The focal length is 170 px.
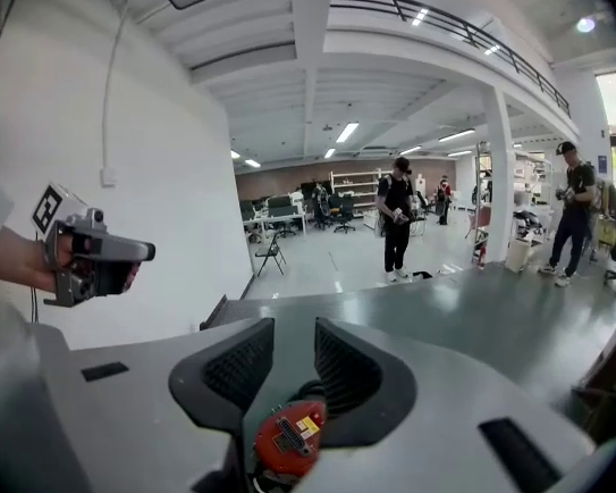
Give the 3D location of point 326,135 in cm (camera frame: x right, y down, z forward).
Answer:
(54.0, -302.7, 417.2)

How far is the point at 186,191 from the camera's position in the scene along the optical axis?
1271 mm

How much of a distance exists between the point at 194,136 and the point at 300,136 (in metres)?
3.505

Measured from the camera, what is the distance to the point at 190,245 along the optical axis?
1.299 metres

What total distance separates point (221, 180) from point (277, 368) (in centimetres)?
214.9

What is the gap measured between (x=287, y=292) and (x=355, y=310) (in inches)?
47.15

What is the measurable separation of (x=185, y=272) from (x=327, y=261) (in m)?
2.596

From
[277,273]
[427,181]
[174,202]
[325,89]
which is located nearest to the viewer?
[174,202]

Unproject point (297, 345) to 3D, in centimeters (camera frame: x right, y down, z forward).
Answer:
(-6.7, 74.0, 118.3)

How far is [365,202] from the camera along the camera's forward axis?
5.753 meters

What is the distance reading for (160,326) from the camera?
0.855 m

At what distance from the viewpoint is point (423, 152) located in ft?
16.247

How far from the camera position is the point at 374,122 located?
341.5cm

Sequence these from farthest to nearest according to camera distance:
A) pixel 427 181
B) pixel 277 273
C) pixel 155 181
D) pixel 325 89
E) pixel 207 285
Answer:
pixel 427 181 → pixel 277 273 → pixel 325 89 → pixel 207 285 → pixel 155 181

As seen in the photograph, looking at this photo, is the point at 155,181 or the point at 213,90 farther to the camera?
the point at 213,90

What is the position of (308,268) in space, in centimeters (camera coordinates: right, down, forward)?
(0.2, 41.1, 315.8)

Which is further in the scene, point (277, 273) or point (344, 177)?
point (344, 177)

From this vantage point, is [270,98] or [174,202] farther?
[270,98]

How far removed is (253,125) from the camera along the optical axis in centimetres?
297.2

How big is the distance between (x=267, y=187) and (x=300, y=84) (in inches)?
135.58

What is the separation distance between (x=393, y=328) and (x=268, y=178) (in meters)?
5.031

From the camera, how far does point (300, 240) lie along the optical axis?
5.088 m

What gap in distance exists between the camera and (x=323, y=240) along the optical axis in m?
4.850
